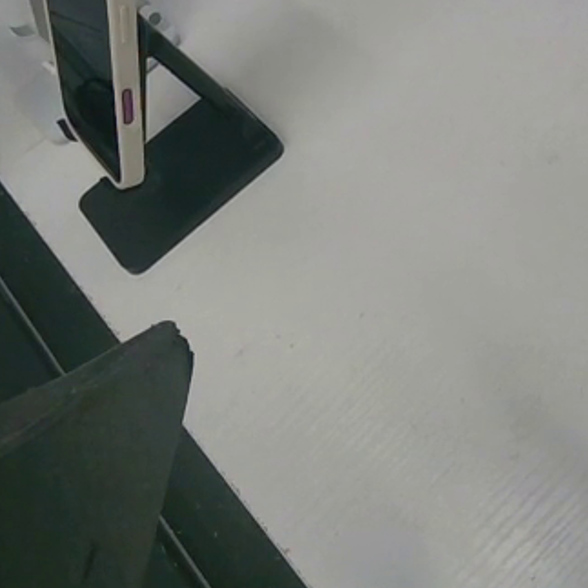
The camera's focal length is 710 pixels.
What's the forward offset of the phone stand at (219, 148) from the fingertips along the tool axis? About 0.230 m along the axis.
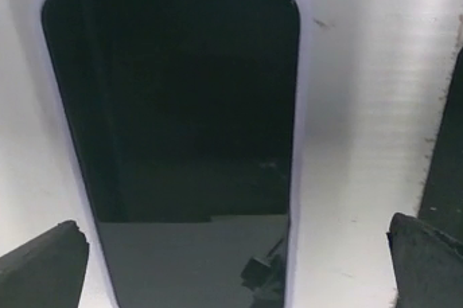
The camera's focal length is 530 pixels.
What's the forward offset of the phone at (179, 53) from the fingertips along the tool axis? About 0.038 m along the axis.
